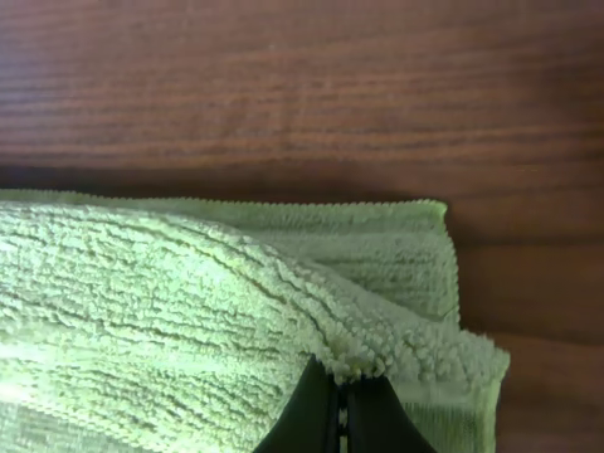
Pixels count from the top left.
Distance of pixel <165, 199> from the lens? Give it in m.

0.162 m

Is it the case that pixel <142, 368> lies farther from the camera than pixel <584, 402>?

Yes

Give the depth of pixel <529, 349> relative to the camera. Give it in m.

0.120 m

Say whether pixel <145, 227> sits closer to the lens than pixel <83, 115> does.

Yes

